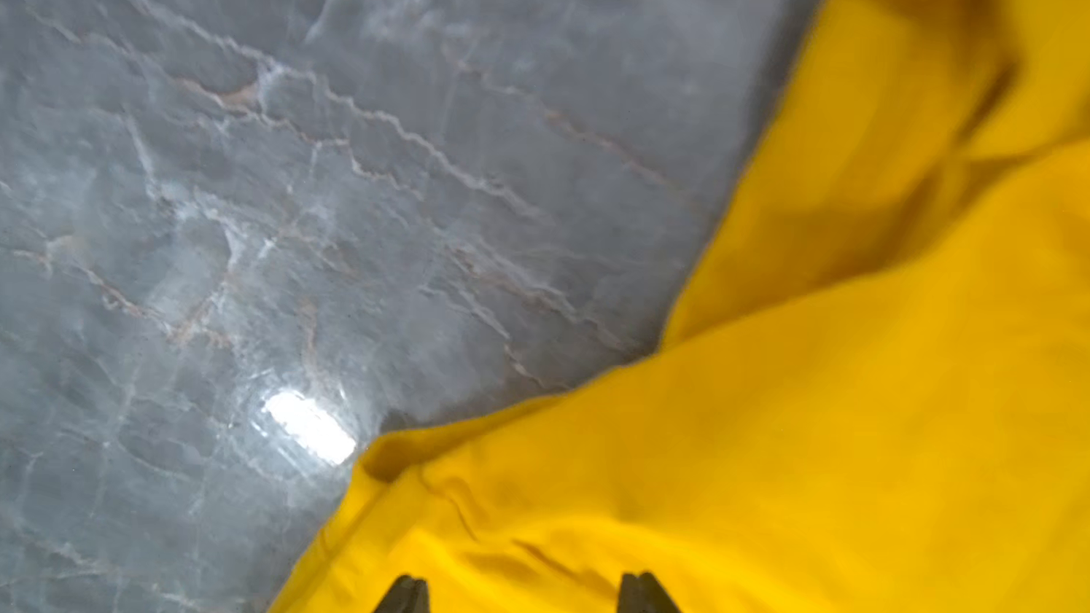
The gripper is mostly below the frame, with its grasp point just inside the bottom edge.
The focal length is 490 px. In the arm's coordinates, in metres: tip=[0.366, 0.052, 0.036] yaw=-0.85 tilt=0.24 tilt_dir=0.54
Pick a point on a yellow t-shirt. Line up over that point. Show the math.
Yellow t-shirt: pixel (903, 463)
Spot straight below the gripper: (520, 525)
Gap right in the picture ≈ 0.091 m
Gap up in the picture ≈ 0.013 m
Picture right, in the arm's axes = (cos(yaw), sin(yaw)) = (cos(-0.85), sin(-0.85)) = (0.660, -0.751)
Picture up, in the arm's axes = (-sin(yaw), cos(yaw)) = (0.751, 0.660)
Move = gap right × picture right + gap up × picture up = 0.091 × (0.660, -0.751) + 0.013 × (0.751, 0.660) = (0.070, -0.060) m
New position = tip + move = (0.366, 0.052) + (0.070, -0.060) = (0.436, -0.008) m
Distance to move = √(0.070² + (-0.060)²) = 0.092 m
Lined up to begin with (within 0.02 m)? 0.092 ≥ 0.02, so no
